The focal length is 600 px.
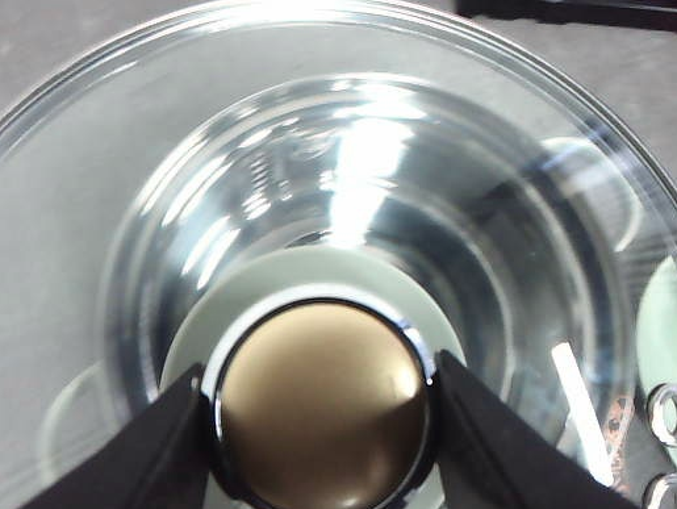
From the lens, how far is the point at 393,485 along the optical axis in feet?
0.353

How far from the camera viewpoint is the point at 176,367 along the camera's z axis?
0.136 m

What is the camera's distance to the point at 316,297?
0.115 metres

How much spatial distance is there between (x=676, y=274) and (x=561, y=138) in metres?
0.054

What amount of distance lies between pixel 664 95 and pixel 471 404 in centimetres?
48.5

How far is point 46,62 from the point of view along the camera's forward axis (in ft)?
1.490

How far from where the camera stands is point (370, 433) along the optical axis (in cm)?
10.8

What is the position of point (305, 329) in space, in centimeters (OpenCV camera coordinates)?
(-0.6, 1.4, 11.3)

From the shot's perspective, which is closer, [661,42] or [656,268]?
[656,268]

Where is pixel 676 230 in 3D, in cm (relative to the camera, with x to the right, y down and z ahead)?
(10.3, -0.7, 18.4)

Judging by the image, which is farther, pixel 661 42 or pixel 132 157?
pixel 661 42

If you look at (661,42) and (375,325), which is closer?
(375,325)

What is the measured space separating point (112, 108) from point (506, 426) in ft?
0.472

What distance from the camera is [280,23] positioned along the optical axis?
180 millimetres

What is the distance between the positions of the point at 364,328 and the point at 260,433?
0.027 meters

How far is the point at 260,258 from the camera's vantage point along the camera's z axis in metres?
0.134

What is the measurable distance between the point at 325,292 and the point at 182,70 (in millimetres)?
100

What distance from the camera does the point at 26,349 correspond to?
1.314 feet

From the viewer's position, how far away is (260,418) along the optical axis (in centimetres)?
10.8

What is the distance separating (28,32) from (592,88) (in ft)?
1.480

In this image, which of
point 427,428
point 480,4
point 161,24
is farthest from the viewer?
point 480,4

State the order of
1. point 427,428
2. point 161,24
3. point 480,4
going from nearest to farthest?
point 427,428 → point 161,24 → point 480,4

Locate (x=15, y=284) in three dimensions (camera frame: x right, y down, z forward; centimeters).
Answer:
(-20.8, 1.9, 38.5)
